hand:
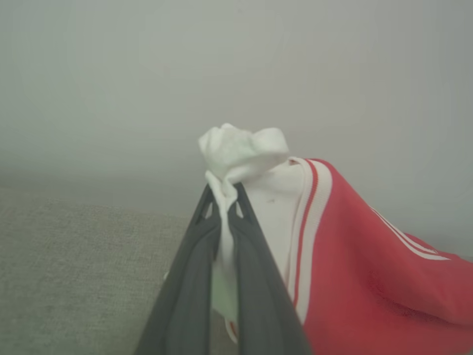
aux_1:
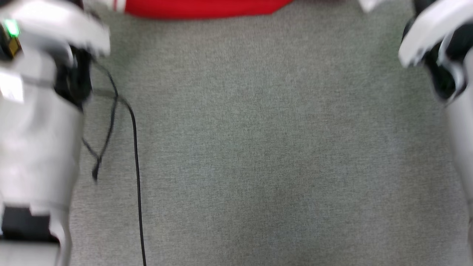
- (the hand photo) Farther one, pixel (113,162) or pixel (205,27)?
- Pixel (113,162)
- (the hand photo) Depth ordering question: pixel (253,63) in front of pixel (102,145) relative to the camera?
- Yes
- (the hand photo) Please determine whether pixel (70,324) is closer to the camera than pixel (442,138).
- Yes
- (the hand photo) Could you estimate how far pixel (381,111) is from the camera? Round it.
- 0.32 metres
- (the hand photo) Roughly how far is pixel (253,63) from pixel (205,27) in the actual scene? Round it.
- 0.07 metres
